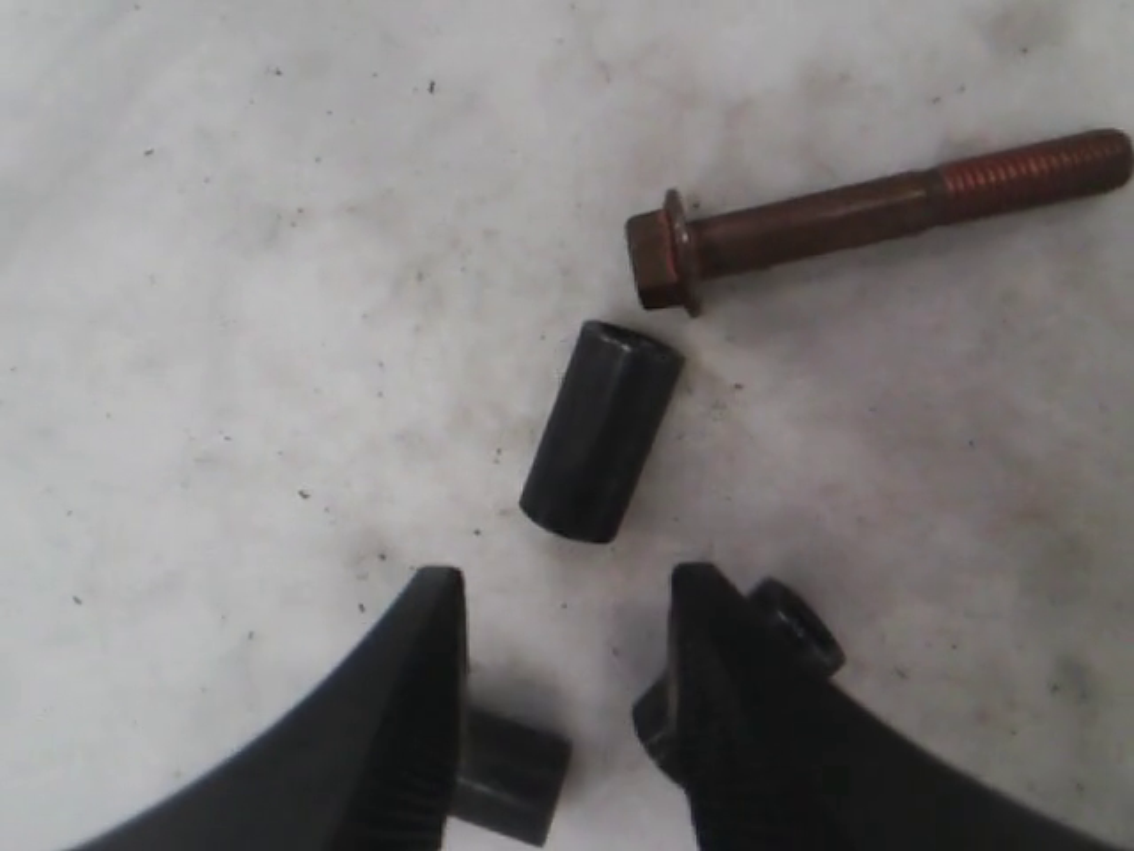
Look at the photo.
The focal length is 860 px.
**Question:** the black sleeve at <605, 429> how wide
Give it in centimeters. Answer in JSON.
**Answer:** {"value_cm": 1.7}

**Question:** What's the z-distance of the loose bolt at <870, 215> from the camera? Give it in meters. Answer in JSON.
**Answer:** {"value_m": 0.130}

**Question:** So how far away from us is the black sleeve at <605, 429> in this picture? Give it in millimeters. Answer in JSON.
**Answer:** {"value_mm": 136}

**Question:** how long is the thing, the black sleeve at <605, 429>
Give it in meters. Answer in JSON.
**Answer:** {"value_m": 0.035}

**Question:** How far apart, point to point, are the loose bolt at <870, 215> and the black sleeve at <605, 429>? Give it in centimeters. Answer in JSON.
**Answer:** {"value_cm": 5.2}

